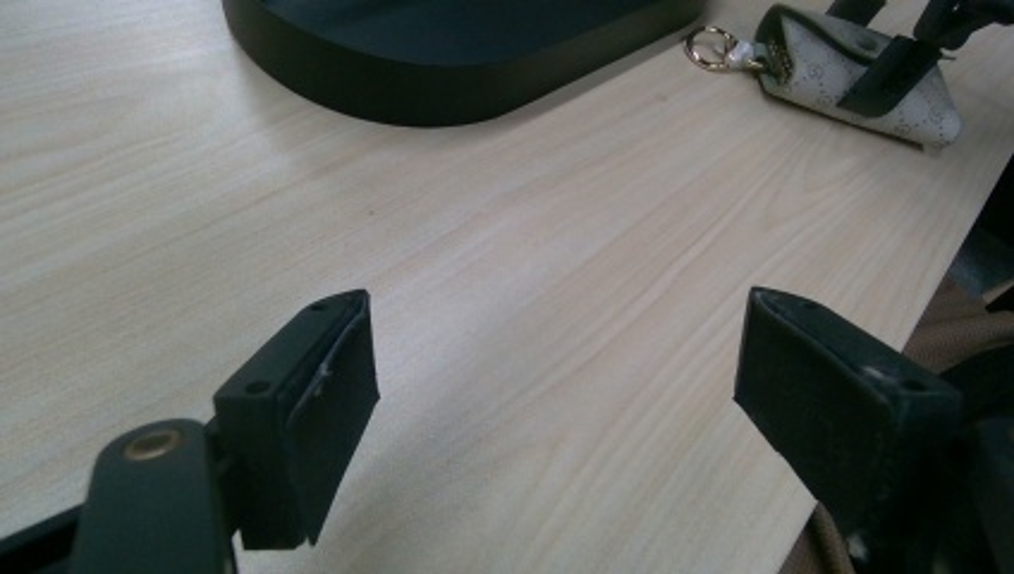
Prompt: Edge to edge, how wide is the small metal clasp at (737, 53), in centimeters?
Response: Close to 3.7 cm.

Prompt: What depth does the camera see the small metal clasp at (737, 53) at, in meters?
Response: Around 0.282 m.

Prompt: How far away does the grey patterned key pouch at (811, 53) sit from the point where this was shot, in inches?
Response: Approximately 10.6 in.

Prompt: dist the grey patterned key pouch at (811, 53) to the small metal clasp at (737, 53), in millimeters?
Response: roughly 36 mm

